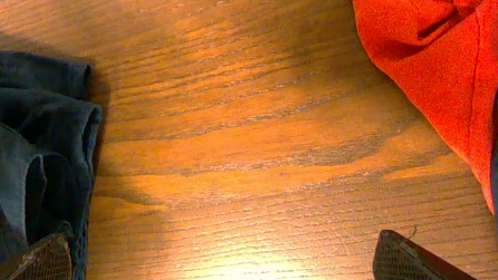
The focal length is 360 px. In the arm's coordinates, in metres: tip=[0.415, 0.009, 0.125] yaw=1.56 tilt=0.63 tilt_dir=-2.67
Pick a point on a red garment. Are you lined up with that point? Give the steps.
Red garment: pixel (434, 7)
Where the gripper would land if lowered vertically: (290, 212)
Offset right in the image ≈ 0.082 m
Offset up in the image ≈ 0.114 m
Image right, in the arm's axes = (cos(yaw), sin(yaw)) = (cos(1.56), sin(1.56)) = (0.011, 1.000)
Image up, in the arm's axes = (-sin(yaw), cos(yaw)) = (-1.000, 0.011)
Move = offset right * image right + offset up * image up = 0.082 * (0.011, 1.000) + 0.114 * (-1.000, 0.011) = (-0.113, 0.083) m
New position = tip + move = (0.415, 0.009) + (-0.113, 0.083) = (0.302, 0.092) m
Length of the move = sqrt((-0.113)^2 + 0.083^2) = 0.140 m
Lined up (within 0.02 m)? 0.140 >= 0.02, so no
